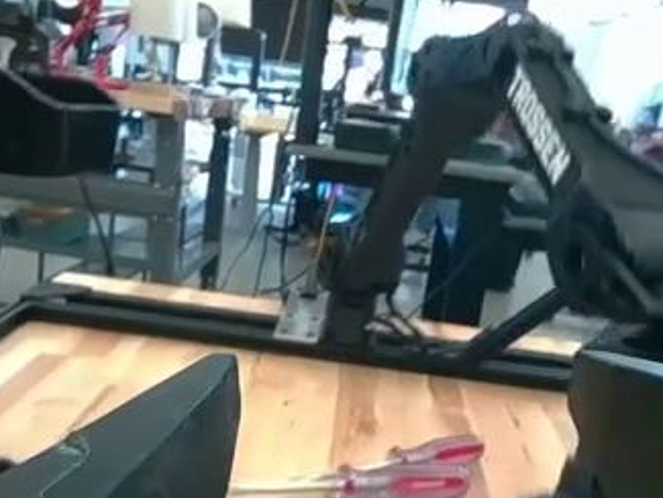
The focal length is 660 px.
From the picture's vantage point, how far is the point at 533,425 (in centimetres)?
65.3

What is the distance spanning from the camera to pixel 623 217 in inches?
12.00

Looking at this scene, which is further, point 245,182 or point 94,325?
point 245,182

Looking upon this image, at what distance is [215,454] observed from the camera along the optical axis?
92mm

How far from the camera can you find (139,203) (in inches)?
90.26

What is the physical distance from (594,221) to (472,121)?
0.807ft

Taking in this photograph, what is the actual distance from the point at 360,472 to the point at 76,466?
1.507 feet

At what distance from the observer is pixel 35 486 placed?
0.064 m

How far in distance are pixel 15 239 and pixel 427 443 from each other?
7.594 feet

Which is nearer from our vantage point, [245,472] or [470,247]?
[245,472]

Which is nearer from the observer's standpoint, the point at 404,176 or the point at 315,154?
the point at 404,176

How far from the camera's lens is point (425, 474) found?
19.82 inches

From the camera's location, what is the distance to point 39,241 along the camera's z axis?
248.5cm

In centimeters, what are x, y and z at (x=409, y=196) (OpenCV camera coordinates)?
(7.6, -5.0, 64.1)

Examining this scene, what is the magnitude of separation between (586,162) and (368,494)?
0.976 feet

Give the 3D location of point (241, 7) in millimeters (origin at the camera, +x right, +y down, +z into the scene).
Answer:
(-310, -841, 2337)

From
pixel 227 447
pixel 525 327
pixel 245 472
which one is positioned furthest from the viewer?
pixel 525 327

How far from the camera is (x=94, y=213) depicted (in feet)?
7.697

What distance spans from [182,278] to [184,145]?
0.516 metres

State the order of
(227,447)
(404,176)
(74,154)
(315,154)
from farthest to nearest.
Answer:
(315,154) > (404,176) > (74,154) > (227,447)

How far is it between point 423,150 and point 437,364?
0.904 ft

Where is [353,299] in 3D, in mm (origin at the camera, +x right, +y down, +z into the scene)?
(27, 58, 757)

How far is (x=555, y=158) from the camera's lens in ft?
1.180
